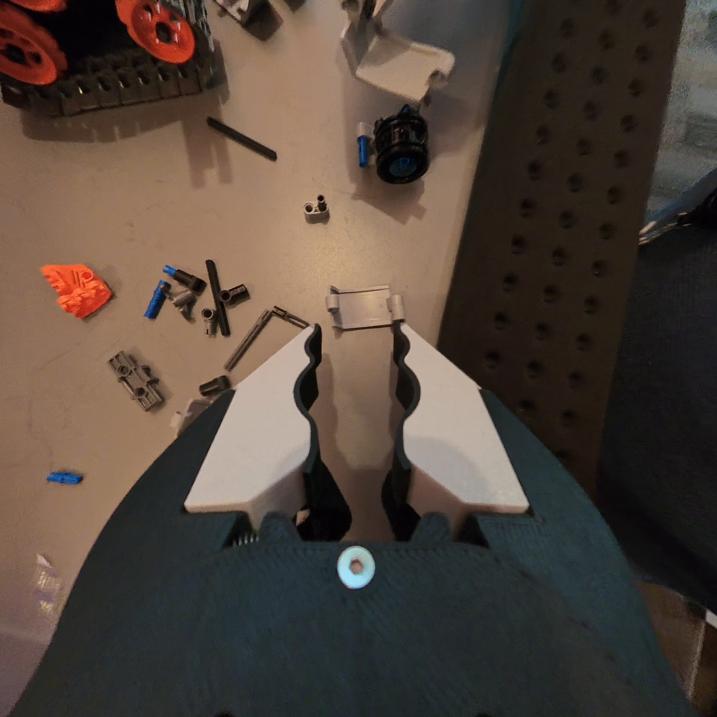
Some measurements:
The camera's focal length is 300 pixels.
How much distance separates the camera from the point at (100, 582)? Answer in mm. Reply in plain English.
It's roughly 51 mm from the lens.
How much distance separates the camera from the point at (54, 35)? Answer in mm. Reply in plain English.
It's roughly 180 mm from the lens.
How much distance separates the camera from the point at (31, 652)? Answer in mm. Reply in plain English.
It's roughly 171 mm from the lens.
